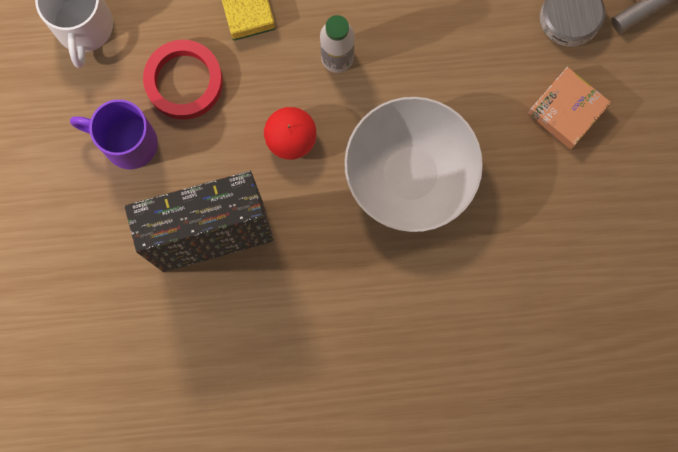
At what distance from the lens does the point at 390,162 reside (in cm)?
155.5

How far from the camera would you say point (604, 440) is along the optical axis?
4.922 ft

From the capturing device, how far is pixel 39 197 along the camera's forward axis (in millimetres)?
1552

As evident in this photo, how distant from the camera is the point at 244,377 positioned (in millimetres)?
1514

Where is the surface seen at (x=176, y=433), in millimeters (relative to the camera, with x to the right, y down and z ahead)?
(-215, 275, 1502)

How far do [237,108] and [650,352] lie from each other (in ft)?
2.129

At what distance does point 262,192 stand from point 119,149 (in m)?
0.206

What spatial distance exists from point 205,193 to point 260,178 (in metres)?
0.222

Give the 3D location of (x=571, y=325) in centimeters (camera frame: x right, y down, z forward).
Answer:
(31.2, 13.3, 152.4)

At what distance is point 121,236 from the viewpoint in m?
1.543

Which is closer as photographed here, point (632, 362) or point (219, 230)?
point (219, 230)

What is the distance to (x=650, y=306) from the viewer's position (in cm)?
152.7

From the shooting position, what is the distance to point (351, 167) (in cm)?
150.9

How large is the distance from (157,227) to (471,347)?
1.510ft

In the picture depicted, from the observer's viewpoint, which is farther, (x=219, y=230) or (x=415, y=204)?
(x=415, y=204)

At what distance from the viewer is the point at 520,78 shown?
1577mm

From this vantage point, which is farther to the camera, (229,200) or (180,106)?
(180,106)

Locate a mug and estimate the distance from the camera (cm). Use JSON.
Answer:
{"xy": [73, 16], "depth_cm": 158.7}
